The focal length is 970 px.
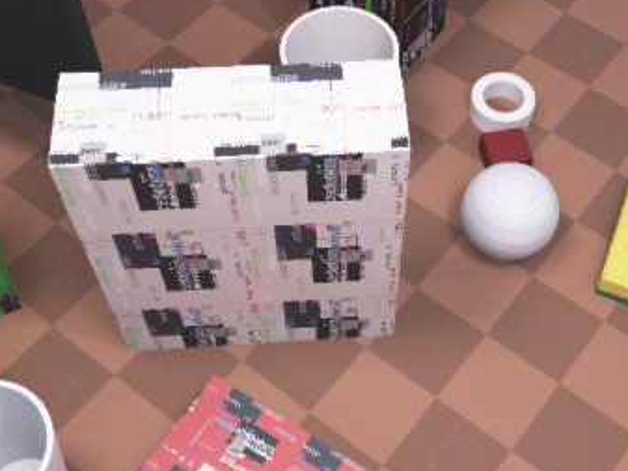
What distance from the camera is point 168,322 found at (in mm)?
612

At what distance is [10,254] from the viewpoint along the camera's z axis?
68.7 cm

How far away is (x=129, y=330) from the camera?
24.33 inches

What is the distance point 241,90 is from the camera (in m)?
0.493

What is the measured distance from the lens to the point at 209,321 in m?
0.613

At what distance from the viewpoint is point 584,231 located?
0.683m

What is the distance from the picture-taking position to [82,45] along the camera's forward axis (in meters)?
0.554

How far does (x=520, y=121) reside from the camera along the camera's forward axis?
719mm

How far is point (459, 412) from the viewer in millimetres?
614
